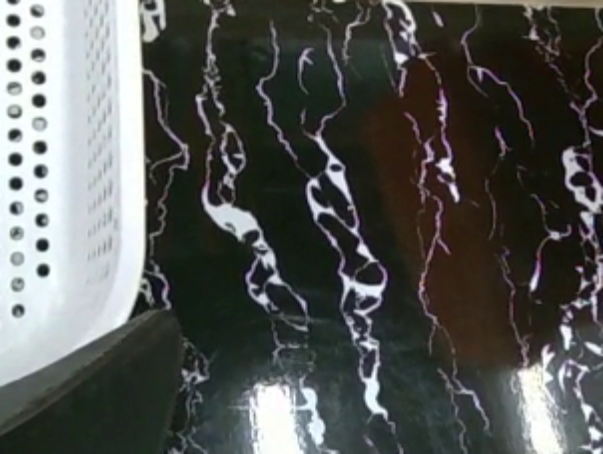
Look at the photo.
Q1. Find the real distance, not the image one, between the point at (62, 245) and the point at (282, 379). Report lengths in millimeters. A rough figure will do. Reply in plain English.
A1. I get 122 mm.

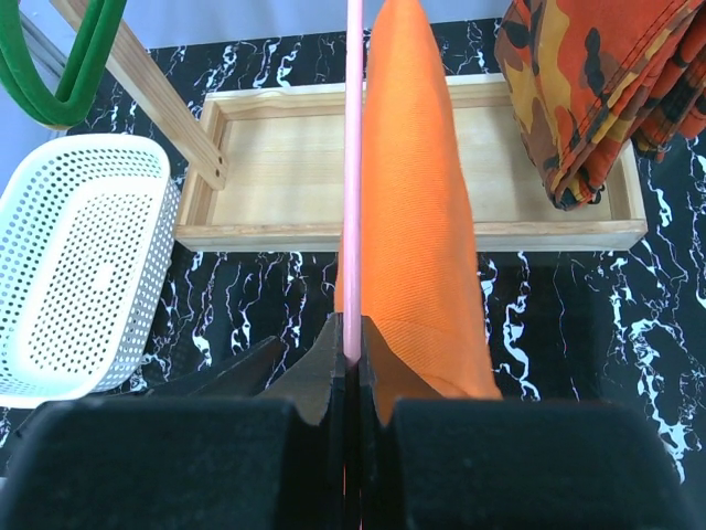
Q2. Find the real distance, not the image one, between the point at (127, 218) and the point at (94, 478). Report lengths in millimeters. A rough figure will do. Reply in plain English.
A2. I get 692 mm.

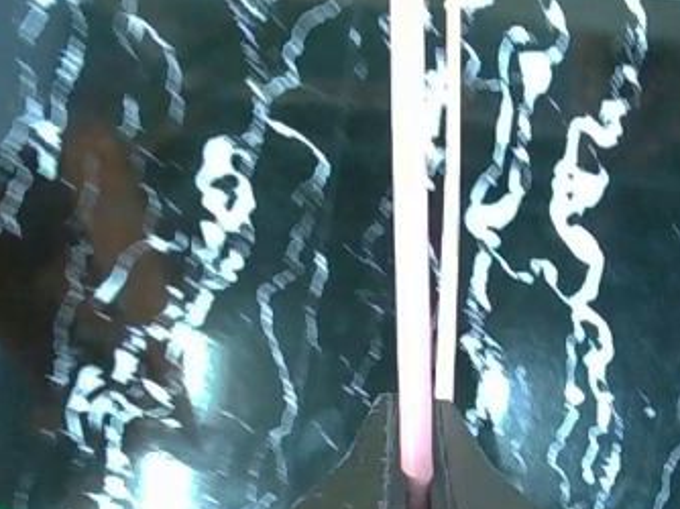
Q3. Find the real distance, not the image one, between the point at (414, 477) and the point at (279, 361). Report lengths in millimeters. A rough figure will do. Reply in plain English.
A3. I get 282 mm.

